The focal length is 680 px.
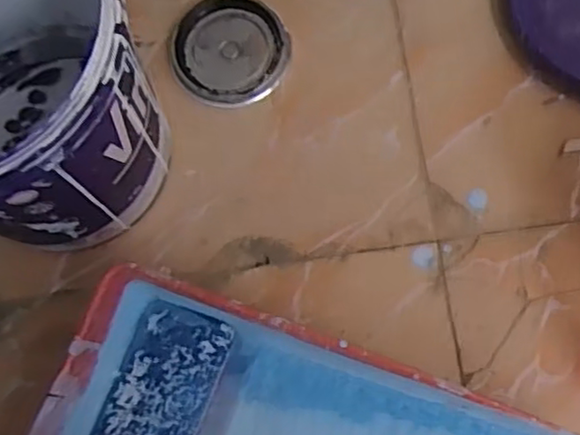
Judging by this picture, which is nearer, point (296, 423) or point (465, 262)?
point (296, 423)

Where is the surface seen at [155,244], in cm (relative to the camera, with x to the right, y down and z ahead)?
(-10.4, 2.3, 54.2)

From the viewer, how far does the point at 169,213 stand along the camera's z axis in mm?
546

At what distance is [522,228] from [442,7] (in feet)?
0.653

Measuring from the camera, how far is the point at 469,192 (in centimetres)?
53.1

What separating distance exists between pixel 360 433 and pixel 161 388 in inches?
5.86

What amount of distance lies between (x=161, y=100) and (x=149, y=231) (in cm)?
10.6

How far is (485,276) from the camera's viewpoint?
20.02 inches

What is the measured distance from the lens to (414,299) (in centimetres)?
50.8

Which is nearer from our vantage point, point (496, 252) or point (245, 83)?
point (496, 252)

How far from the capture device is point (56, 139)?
37.1cm

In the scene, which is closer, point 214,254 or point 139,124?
point 139,124

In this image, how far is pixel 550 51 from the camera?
0.533 meters

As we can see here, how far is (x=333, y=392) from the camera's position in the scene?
46.6cm

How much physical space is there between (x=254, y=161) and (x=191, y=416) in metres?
0.203

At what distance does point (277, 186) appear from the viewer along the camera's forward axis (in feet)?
1.782

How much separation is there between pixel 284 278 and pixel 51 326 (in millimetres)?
186

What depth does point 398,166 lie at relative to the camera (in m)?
0.539

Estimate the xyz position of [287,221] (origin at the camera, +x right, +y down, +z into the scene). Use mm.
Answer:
(-1, 4, 531)

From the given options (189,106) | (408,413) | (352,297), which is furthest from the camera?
(189,106)

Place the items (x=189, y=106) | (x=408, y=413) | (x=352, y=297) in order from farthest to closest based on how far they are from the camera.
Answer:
(x=189, y=106), (x=352, y=297), (x=408, y=413)

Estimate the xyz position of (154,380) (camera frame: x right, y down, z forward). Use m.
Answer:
(-0.098, 0.120, 0.497)

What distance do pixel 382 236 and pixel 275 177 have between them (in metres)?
0.097
